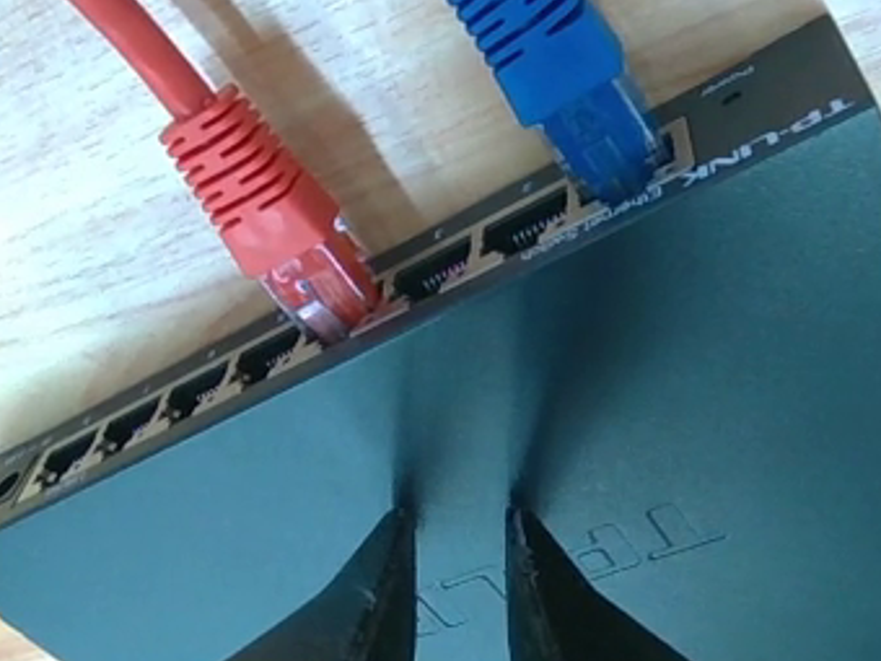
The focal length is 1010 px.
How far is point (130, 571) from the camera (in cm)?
15.9
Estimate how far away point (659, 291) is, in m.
0.116
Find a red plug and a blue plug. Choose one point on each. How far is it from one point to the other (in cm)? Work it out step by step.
Red plug: at (275, 211), depth ≈ 12.4 cm
Blue plug: at (558, 42), depth ≈ 10.8 cm
Offset across the image ≈ 3.7 cm
Depth offset = 12.4 − 10.8 = 1.6 cm
Total distance = √(offset across the image² + depth offset²) = √(3.7² + 1.6²) = 4.0 cm
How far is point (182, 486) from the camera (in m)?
0.145
